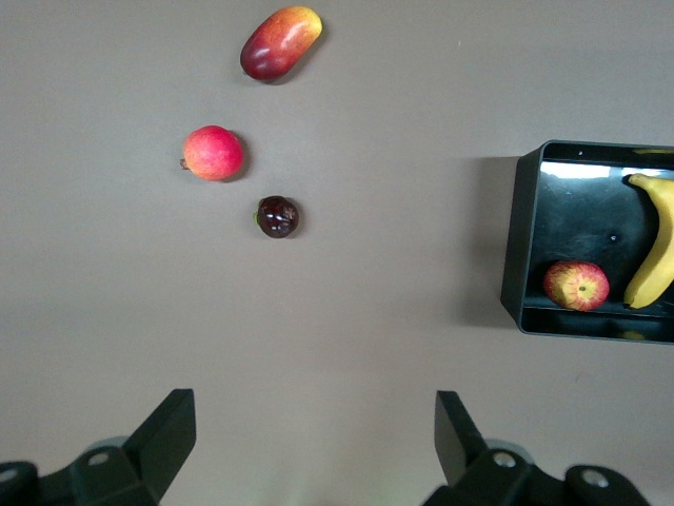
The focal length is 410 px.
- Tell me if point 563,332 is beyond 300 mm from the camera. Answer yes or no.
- Yes.
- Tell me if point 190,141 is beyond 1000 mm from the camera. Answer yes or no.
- No.
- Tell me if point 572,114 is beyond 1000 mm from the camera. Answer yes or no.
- No.
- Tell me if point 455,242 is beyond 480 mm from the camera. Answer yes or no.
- Yes.
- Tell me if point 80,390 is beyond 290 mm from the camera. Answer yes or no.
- Yes.
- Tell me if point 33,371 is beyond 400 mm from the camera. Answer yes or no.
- Yes.
